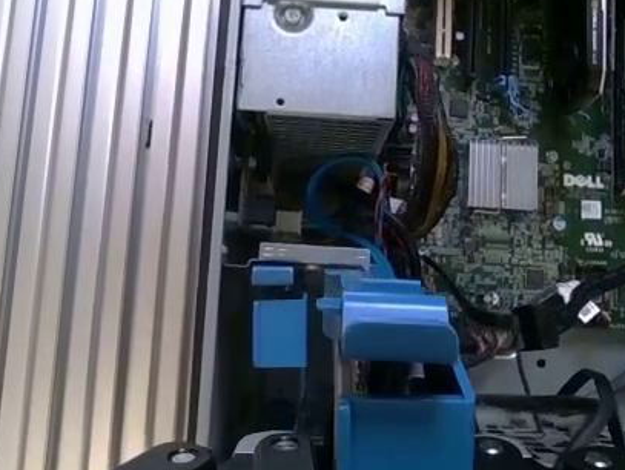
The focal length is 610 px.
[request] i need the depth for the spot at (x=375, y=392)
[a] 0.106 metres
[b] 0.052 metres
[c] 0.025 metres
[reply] [a]
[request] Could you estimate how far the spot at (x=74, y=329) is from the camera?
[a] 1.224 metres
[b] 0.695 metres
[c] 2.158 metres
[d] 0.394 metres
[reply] [d]
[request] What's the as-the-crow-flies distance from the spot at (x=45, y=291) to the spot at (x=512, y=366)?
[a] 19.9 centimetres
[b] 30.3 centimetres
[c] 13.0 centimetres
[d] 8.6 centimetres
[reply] [b]
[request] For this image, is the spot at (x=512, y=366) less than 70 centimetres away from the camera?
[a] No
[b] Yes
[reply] [b]
